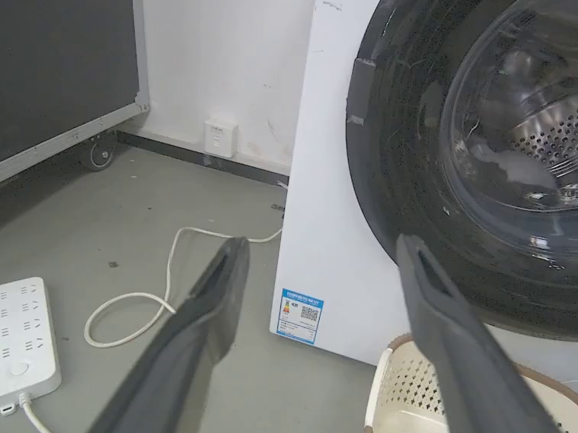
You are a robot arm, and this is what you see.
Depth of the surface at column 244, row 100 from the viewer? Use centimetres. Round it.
107 cm.

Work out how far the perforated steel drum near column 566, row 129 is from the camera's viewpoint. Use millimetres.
The camera is 384 mm from the perforated steel drum near column 566, row 129.

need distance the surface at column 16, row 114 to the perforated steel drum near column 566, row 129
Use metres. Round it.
Close to 0.93 m.

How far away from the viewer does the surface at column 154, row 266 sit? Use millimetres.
820 mm.

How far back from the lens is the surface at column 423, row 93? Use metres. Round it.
About 0.37 m.

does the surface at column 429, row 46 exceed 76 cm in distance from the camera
no

